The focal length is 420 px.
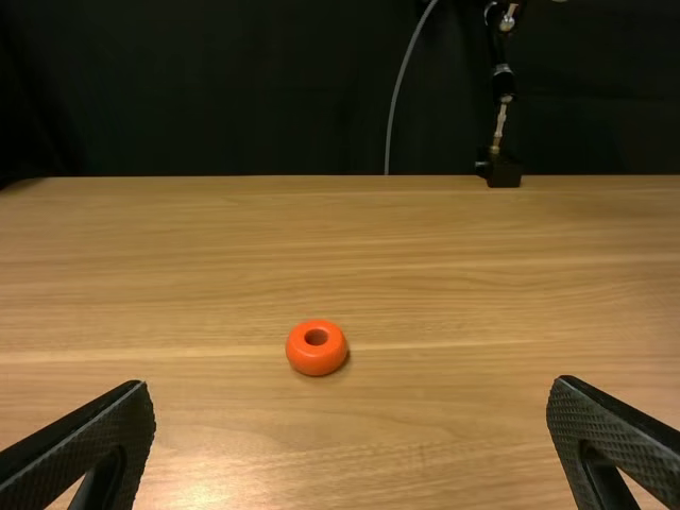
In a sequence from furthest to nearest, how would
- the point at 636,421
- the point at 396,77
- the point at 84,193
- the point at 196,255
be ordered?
the point at 396,77
the point at 84,193
the point at 196,255
the point at 636,421

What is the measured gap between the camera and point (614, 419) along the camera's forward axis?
0.066 meters

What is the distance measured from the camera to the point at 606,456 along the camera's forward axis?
0.064 meters

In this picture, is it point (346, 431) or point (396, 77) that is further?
point (396, 77)

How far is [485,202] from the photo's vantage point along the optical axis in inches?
21.41

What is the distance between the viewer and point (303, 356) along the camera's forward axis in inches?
11.05

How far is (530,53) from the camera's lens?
25.77 inches

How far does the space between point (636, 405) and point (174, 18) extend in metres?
0.683

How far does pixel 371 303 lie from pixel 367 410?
0.111m

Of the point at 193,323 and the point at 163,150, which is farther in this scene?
the point at 163,150

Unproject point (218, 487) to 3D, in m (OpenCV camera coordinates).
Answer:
(-0.067, 0.126, 0.221)

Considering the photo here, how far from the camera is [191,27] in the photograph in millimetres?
585

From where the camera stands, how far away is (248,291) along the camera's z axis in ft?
1.212

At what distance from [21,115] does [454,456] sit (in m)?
0.728

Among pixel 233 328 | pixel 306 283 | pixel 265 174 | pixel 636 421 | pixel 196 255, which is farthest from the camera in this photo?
pixel 265 174

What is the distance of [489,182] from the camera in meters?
0.588

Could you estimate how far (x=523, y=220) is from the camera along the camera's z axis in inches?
19.80

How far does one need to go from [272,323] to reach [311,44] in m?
0.453

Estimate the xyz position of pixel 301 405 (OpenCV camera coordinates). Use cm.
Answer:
(-2.7, 9.8, 26.8)

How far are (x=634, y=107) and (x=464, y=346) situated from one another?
25.04 inches

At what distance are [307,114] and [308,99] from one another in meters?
0.023

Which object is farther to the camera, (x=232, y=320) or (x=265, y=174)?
(x=265, y=174)

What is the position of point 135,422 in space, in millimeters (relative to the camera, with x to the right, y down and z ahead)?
(-37, 30, 74)
